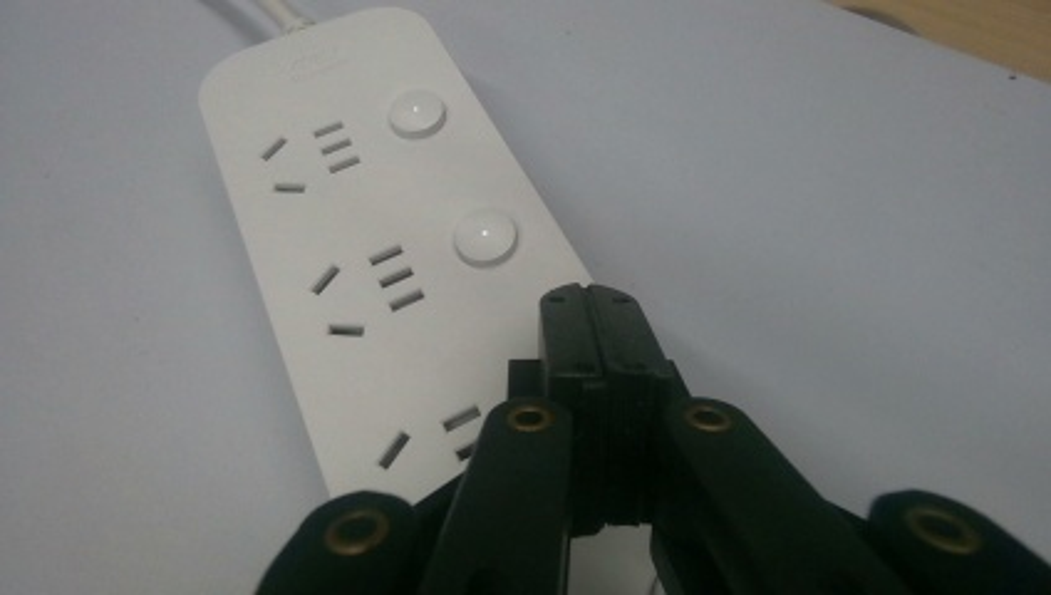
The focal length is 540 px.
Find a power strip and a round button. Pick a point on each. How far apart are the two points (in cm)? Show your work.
Power strip: at (410, 251), depth ≈ 12.0 cm
Round button: at (417, 107), depth ≈ 13.6 cm
Gap in the image plane ≈ 3.8 cm
Depth gap = 13.6 − 12.0 = 1.6 cm
Total distance = √(gap in the image plane² + depth gap²) = √(3.8² + 1.6²) = 4.1 cm
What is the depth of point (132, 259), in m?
0.16
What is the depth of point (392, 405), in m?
0.10
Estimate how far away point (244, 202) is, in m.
0.13
